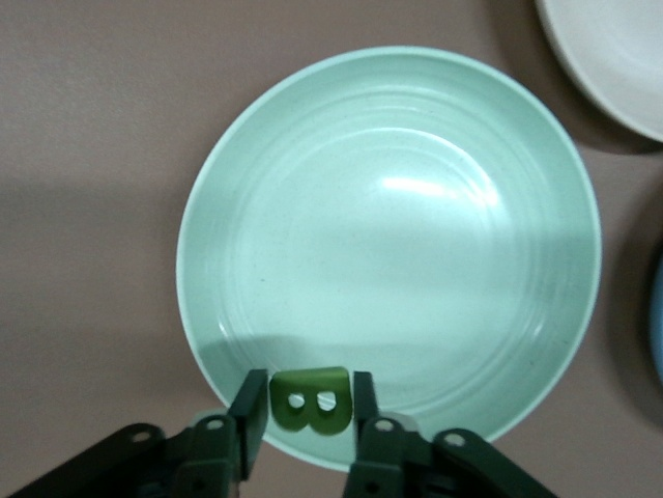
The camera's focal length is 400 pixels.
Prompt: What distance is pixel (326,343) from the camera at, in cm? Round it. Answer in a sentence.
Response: Pixel (326,343) sits 21 centimeters from the camera.

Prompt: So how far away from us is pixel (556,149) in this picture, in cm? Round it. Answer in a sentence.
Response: From where the picture was taken, pixel (556,149) is about 18 centimeters away.

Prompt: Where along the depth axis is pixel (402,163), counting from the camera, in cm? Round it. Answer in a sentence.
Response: From the lens, pixel (402,163) is about 20 centimeters away.

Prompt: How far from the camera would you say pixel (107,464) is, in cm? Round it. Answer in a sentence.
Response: The estimated depth of pixel (107,464) from the camera is 10 centimeters.

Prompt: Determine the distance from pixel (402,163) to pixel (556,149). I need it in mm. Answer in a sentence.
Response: The distance of pixel (402,163) from pixel (556,149) is about 68 millimeters.

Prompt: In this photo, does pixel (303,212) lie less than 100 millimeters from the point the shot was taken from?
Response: No.

